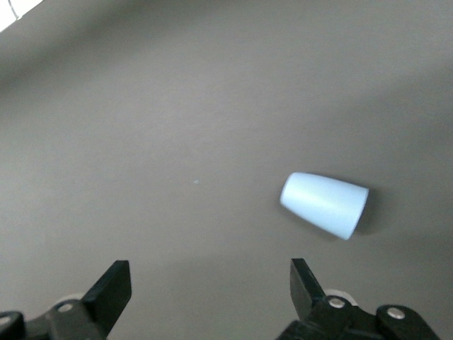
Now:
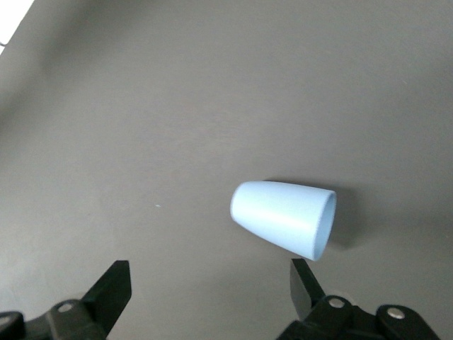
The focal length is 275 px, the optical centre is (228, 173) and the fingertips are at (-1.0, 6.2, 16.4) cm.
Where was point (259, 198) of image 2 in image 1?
[311, 188]
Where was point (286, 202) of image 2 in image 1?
[335, 194]
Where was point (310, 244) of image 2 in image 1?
[351, 227]
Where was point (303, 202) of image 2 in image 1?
[347, 195]
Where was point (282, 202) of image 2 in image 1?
[332, 193]
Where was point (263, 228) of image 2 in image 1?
[312, 213]
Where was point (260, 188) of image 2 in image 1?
[312, 180]
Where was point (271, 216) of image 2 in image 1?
[321, 203]
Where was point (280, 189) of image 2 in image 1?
[328, 183]
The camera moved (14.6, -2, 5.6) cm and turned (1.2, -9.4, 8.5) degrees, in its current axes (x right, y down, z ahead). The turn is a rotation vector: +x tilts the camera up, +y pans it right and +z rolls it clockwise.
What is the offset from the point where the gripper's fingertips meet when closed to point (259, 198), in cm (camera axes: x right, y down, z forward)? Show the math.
Same point in image 1: (311, 188)
Lens distortion: small
With the camera's turn undone = (311, 188) rotated by (-1.2, 9.4, -8.5) degrees = (365, 178)
Parallax in x = 365 − 259 = 106 px
Pixels from centre = 365 − 228 = 137 px
Depth = (focal length × move right − pixels from centre × move ahead) / parallax = (275 × 14.6 − 137 × 5.6) / 106 = (4015 − 767.2) / 106 = 3247.8 / 106 = 30.6 cm
Right of the camera = (x − centre x) × depth / focal length = (259 − 228) × 30.6 / 275 = 3.4 cm
Down from the camera = (y − centre y) × depth / focal length = (198 − 173) × 30.6 / 275 = 2.8 cm
Offset = (right, down, depth) − fingertips = (3.4, 2.8, 30.6) − (-1.0, 6.2, 16.4) = (4.4, -3.4, 14.2) cm
Between the fingers? no
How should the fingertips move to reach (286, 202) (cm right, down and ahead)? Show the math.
Same point in image 1: (335, 194)
Lens distortion: small
With the camera's turn undone = (335, 194) rotated by (-1.2, 9.4, -8.5) degrees = (394, 181)
Parallax in x = 394 − 286 = 108 px
Pixels from centre = 394 − 228 = 166 px
Depth = (focal length × move right − pixels from centre × move ahead) / parallax = (275 × 14.6 − 166 × 5.6) / 108 = (4015 − 929.6) / 108 = 3085.4 / 108 = 28.6 cm
Right of the camera = (x − centre x) × depth / focal length = (286 − 228) × 28.6 / 275 = 6.0 cm
Down from the camera = (y − centre y) × depth / focal length = (202 − 173) × 28.6 / 275 = 3.0 cm
Offset = (right, down, depth) − fingertips = (6.0, 3.0, 28.6) − (-1.0, 6.2, 16.4) = (7.0, -3.2, 12.2) cm
Between the fingers? no
